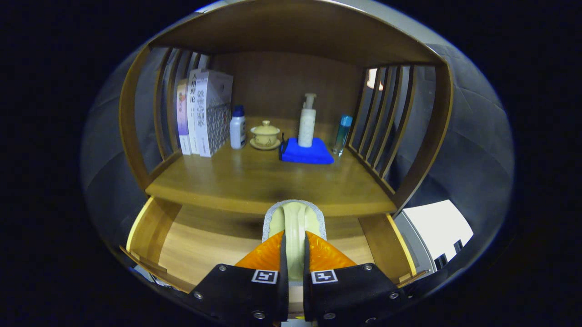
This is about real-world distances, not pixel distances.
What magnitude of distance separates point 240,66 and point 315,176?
1.457 feet

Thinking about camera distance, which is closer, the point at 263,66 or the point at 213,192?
the point at 213,192

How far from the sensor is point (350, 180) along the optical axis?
1.062 feet

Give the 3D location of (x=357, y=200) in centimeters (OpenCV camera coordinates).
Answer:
(12.2, 6.8, 26.5)

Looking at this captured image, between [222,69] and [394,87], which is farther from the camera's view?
[222,69]

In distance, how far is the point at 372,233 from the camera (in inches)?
11.23

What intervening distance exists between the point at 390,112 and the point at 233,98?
456 millimetres

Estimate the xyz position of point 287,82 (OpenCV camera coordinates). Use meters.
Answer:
(-0.020, -0.309, 0.386)

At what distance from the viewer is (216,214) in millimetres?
318

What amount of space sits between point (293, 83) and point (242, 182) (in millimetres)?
368

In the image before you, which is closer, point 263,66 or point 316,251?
point 316,251

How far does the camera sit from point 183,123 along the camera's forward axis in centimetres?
27.8

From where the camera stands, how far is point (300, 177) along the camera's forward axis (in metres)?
0.314

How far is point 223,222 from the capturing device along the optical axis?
0.987 feet

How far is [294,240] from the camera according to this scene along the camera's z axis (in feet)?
0.394

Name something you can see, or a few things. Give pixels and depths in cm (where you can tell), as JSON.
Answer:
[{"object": "white pump bottle", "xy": [307, 123], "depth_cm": 39.0}, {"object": "open drawer", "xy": [191, 245], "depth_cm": 22.0}, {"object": "bluish clear bottle", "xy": [341, 134]}, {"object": "desk", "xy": [254, 182], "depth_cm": 28.1}, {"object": "saucer", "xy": [269, 147], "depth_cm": 39.3}, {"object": "sponge", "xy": [294, 220], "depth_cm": 13.7}]

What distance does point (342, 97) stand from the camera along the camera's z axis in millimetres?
426

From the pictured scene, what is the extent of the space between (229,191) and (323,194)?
174mm
